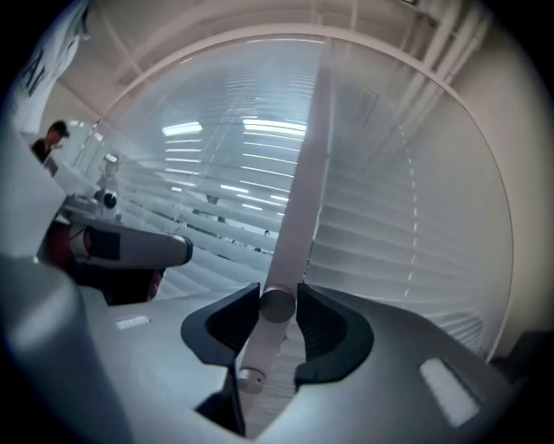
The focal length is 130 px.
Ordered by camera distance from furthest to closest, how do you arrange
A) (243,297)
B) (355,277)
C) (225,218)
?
(225,218) → (355,277) → (243,297)

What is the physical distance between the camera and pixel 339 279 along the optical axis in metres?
0.134

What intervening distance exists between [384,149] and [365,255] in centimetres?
17.6

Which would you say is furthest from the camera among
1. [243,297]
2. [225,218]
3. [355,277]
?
[225,218]

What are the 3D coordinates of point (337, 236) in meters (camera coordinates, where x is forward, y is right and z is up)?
(0.143, 0.068, -0.019)

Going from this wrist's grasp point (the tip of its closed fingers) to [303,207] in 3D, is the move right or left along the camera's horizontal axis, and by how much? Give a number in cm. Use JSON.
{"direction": "right", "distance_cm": 3.2}

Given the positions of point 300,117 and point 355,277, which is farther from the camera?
point 300,117

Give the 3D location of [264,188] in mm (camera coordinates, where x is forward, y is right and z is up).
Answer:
(167, -18, 41)

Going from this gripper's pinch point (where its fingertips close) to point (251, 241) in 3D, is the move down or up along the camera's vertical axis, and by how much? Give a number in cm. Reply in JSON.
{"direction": "up", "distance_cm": 2.7}

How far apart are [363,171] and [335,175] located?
4.5 cm

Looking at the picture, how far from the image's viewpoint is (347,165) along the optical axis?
0.527 ft

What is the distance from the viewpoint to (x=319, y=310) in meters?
0.071

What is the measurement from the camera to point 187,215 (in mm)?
171

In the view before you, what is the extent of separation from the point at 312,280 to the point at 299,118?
244 millimetres

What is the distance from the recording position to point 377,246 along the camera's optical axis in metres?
0.137

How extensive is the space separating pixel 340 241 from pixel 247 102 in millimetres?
302

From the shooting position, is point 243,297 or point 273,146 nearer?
point 243,297

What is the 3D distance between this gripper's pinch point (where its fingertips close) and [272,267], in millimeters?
12

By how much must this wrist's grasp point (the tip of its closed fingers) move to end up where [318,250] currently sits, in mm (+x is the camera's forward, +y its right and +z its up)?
(35, 52, 19)

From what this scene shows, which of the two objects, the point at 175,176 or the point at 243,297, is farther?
the point at 175,176

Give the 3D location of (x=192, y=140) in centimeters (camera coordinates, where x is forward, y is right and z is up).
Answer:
(20.0, -16.3, 15.2)

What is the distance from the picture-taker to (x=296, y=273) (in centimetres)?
11.7

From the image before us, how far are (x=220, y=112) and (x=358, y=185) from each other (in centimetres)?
28.9

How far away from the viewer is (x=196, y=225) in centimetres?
16.6

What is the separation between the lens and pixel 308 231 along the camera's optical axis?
0.392 feet

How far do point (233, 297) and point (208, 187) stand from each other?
159 mm

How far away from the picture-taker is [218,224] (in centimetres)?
16.4
